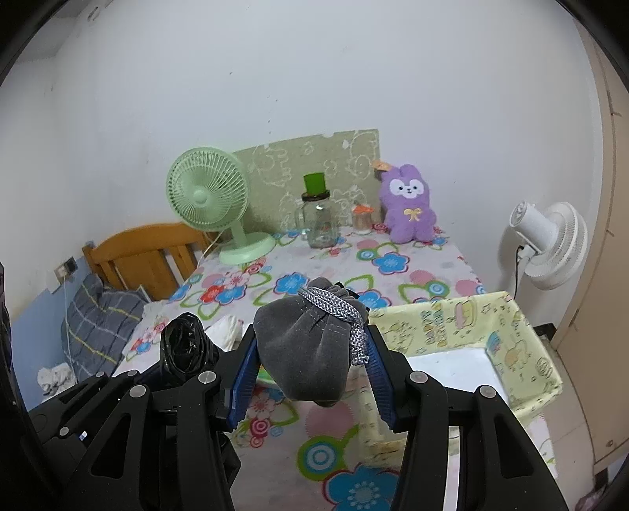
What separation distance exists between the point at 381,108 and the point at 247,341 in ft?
2.192

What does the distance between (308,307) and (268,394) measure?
9.43 inches

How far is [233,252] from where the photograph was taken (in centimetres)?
65.0

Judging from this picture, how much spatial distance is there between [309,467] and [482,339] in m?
0.269

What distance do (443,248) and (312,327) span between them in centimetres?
52.7

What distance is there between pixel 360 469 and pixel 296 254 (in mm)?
504

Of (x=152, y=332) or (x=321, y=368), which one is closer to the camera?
(x=321, y=368)

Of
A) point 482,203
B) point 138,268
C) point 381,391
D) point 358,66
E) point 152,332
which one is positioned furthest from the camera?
point 138,268

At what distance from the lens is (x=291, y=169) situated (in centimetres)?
65.9

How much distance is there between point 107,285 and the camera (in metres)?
0.972

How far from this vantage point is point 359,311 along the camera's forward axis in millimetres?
107

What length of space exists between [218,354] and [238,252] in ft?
1.804

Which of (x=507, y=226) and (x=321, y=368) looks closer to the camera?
(x=321, y=368)

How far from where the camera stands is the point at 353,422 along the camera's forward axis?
0.237m

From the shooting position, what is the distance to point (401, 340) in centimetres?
26.6

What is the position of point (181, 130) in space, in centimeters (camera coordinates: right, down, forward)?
(-42.8, -45.3, 60.8)

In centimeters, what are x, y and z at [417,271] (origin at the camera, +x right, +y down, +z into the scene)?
(21.4, 0.5, 46.2)

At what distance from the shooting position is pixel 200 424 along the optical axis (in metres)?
0.053

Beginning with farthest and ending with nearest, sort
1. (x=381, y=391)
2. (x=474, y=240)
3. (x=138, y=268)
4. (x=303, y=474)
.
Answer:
(x=138, y=268) → (x=474, y=240) → (x=303, y=474) → (x=381, y=391)

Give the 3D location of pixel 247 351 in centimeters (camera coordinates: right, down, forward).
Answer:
(-2.7, 3.4, 9.4)

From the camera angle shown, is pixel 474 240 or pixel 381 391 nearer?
pixel 381 391

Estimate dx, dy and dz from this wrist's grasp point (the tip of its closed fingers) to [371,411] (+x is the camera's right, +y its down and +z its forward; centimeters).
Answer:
(4.5, 7.3, 3.1)

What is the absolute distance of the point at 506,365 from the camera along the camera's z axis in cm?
20.4

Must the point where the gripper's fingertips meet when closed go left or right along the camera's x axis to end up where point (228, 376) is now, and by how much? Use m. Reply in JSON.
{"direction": "left", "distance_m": 0.031}

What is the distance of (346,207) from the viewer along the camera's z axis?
700mm

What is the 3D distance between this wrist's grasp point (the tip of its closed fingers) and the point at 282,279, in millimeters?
403

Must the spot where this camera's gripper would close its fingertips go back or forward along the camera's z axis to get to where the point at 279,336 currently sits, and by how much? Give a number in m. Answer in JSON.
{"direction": "back", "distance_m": 0.027}
